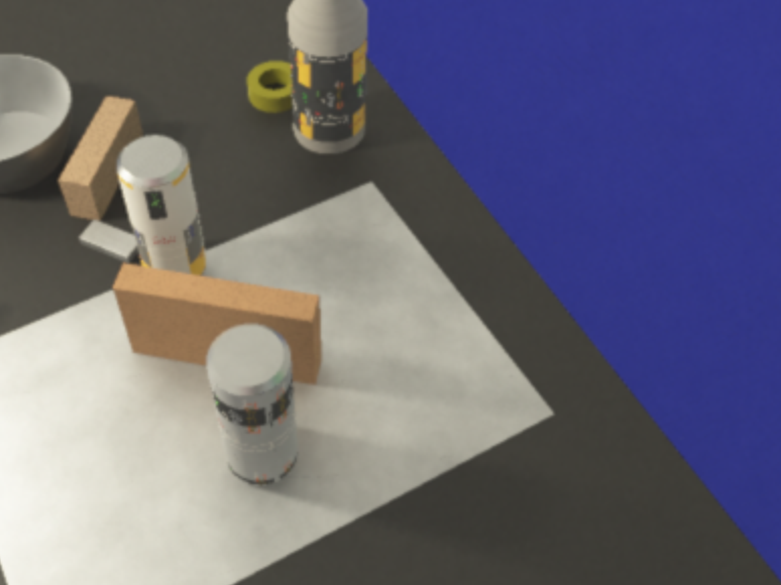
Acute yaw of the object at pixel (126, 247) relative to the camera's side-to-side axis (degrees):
24
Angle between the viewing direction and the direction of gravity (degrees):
36
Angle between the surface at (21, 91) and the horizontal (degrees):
70
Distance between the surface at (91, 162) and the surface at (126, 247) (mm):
81
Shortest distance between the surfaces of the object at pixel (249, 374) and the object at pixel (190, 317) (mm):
37
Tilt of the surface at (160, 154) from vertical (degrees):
90
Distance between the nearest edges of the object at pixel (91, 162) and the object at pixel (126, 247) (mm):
6
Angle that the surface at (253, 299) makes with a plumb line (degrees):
89
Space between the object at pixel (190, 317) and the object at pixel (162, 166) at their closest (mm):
40
